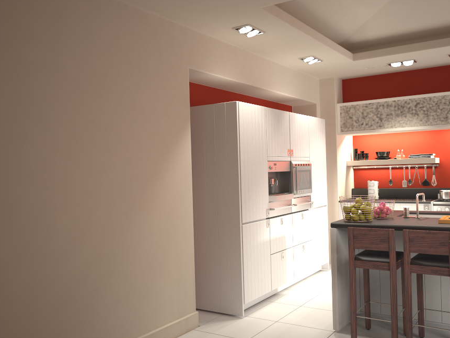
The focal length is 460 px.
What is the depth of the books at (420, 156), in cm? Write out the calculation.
Edge pixels: (408, 156), (434, 156)
Real size ≈ 41.2 cm
Size in pixels = 434 - 408 = 26 px
Distance = focal length × real size / size in pixels = 460 × 41.2 / 26 = 728.9 cm
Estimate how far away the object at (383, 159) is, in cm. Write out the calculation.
Edge pixels: (374, 159), (390, 159)
Real size ≈ 25.4 cm
Size in pixels = 390 - 374 = 16 px
Distance = focal length × real size / size in pixels = 460 × 25.4 / 16 = 730.2 cm
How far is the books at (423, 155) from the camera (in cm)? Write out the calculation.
Edge pixels: (408, 156), (434, 155)
Real size ≈ 40.9 cm
Size in pixels = √((434 - 408)² + (156 - 155)²) = 26 px
Distance = focal length × real size / size in pixels = 460 × 40.9 / 26 = 723.6 cm
